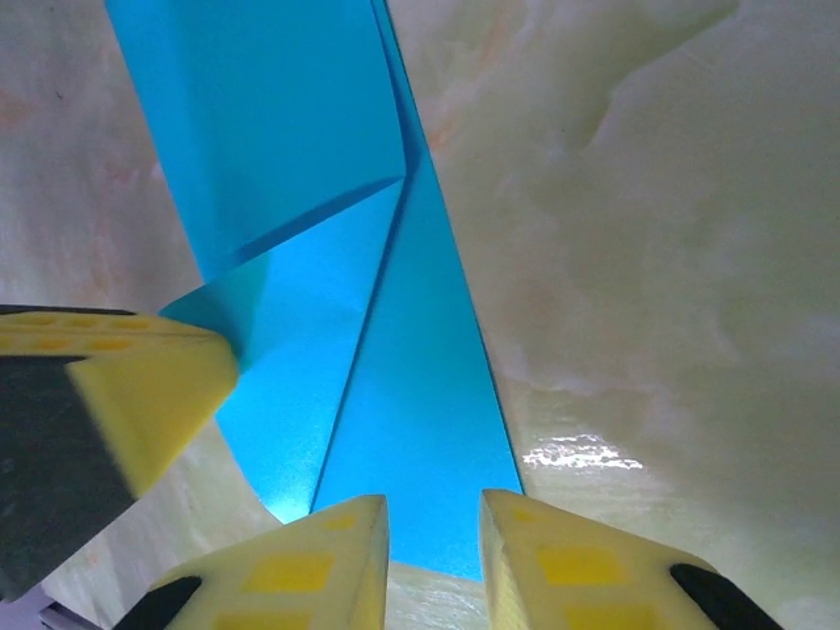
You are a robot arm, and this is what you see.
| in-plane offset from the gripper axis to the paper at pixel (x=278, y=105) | Left: 39 millimetres / up: 66 millimetres. |
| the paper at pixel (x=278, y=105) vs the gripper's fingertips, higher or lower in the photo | Higher. |
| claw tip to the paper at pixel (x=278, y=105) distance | 104 millimetres. |
